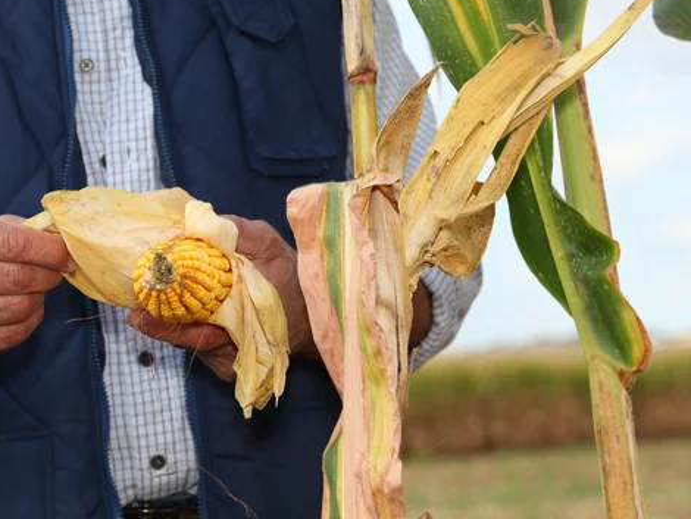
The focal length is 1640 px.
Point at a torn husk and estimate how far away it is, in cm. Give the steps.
Pixel: (163, 222)
Opposite edges: (49, 193), (287, 355)
Span in the image = √((287 − 49)² + (355 − 193)²) = 288 px
Physical span ≈ 16.7 cm
Depth = focal length × physical span / span in the image = 1640 × 16.7 / 288 = 95.1 cm
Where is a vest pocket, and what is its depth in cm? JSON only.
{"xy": [272, 81], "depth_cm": 116.8}
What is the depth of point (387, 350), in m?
0.853
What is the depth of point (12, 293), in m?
0.952
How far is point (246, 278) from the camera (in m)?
0.946
